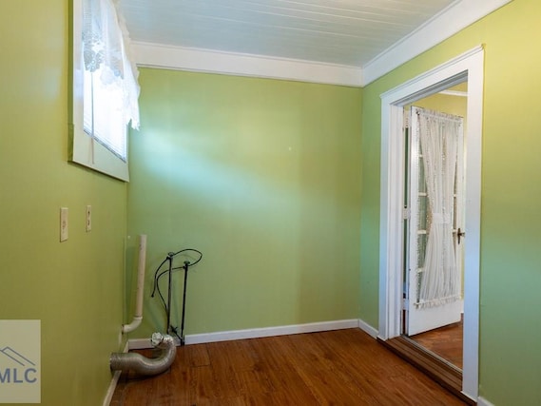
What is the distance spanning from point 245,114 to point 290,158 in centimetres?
57

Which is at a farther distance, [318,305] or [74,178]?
[318,305]

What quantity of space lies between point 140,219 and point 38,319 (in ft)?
5.55

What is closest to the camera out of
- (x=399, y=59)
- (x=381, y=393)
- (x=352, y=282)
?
(x=381, y=393)

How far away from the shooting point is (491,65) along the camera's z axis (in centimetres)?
180

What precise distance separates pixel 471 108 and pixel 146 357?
9.19ft

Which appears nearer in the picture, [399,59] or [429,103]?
[399,59]

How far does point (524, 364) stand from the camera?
1.63 m

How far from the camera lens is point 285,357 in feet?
7.97

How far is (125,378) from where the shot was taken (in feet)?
6.79

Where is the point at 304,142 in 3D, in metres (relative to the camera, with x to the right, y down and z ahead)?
(0.32, -0.58, 2.85)

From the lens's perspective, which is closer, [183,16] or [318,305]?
[183,16]

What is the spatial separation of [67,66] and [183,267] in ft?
6.08

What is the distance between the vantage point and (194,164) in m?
2.59

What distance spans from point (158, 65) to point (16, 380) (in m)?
2.39

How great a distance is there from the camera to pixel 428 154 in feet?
9.38

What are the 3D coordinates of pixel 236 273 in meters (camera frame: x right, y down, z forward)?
(-0.32, 0.64, 2.70)

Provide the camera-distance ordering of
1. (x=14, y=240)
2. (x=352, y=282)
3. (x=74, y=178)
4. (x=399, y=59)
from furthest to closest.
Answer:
(x=352, y=282) → (x=399, y=59) → (x=74, y=178) → (x=14, y=240)

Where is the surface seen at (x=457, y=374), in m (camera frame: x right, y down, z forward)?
(1.31, 1.20, 2.14)

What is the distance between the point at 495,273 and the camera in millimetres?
1778

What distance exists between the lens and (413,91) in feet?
7.81

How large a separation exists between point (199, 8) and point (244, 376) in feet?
8.54

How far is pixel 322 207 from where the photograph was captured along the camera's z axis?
9.59 ft
